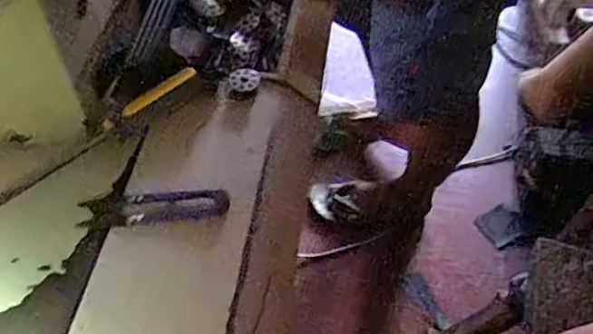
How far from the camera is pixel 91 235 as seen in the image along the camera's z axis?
388mm

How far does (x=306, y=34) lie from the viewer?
1.799ft

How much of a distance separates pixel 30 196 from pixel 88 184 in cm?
4.1

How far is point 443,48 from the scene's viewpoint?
2.729 feet

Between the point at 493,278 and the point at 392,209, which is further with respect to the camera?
the point at 493,278

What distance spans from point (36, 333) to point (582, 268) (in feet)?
2.31

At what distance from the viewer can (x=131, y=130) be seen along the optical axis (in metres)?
0.43

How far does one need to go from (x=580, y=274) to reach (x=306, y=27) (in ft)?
1.74

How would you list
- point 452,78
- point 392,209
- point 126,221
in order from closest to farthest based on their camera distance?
point 126,221, point 452,78, point 392,209

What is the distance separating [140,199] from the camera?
403mm

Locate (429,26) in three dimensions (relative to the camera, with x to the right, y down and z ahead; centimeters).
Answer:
(18.4, -19.4, 79.8)

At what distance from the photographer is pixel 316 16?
1.901ft

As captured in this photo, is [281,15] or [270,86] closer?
[270,86]

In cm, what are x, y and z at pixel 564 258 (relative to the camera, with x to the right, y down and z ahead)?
(37.7, 12.8, 81.1)

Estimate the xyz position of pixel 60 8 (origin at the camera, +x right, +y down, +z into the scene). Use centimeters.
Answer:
(-15.7, -10.5, 38.3)

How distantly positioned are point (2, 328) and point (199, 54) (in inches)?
10.23

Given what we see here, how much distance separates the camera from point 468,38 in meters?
0.80

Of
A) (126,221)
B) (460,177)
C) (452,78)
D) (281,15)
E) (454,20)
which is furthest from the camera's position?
(460,177)

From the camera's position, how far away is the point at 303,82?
517 millimetres

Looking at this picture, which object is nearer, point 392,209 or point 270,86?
point 270,86

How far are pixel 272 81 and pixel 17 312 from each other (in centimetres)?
25.9

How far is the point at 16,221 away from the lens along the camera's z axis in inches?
15.47

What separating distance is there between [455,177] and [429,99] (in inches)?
17.01
